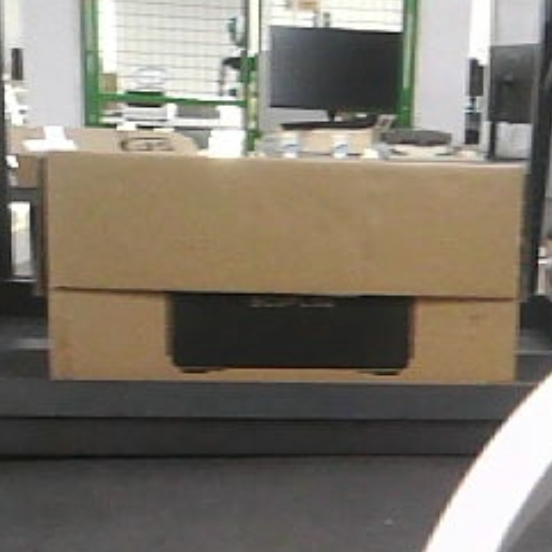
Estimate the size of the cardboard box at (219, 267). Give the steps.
Real size ≈ 45.8 cm
Endpoints: (49, 265), (517, 272)
Apparent size = √((517 - 49)² + (272 - 265)²) = 468 px
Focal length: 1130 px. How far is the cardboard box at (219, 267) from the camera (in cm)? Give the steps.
Distance = focal length × real size / apparent size = 1130 × 45.8 / 468 = 110.6 cm
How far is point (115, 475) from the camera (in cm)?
109.9
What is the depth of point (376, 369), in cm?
115.8
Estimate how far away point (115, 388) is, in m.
1.110
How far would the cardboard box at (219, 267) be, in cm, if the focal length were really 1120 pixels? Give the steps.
Distance = focal length × real size / apparent size = 1120 × 45.8 / 468 = 109.6 cm
